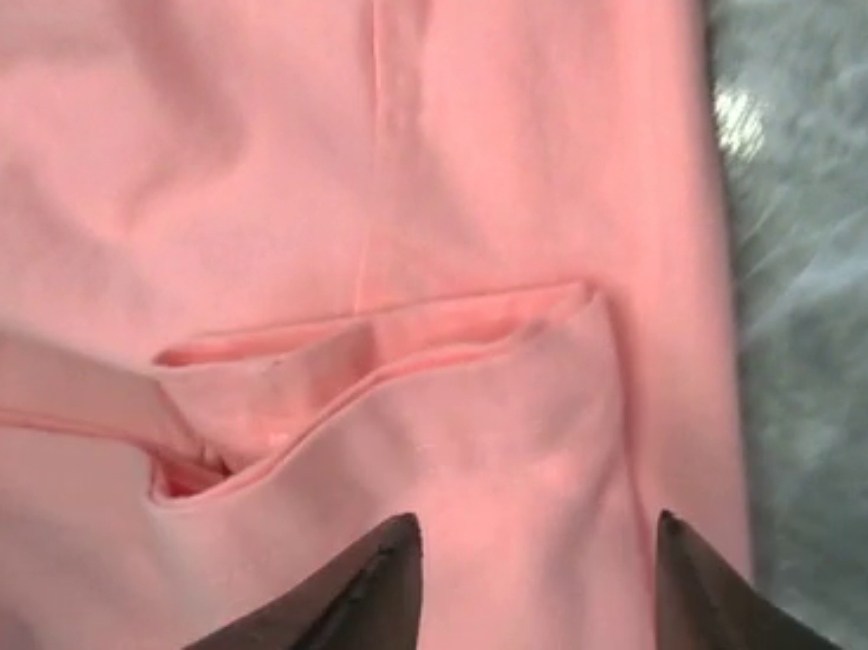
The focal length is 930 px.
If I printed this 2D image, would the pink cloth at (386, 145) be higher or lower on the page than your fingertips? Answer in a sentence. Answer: In the 2D image, the pink cloth at (386, 145) appears higher than the fingertips.
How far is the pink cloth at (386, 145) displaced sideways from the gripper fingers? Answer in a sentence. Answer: Measured left/right from the fingertips, the pink cloth at (386, 145) sits 3cm left.
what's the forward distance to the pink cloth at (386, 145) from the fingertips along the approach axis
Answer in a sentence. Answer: The remaining forward travel before the fingers are even with the pink cloth at (386, 145) is 8cm.
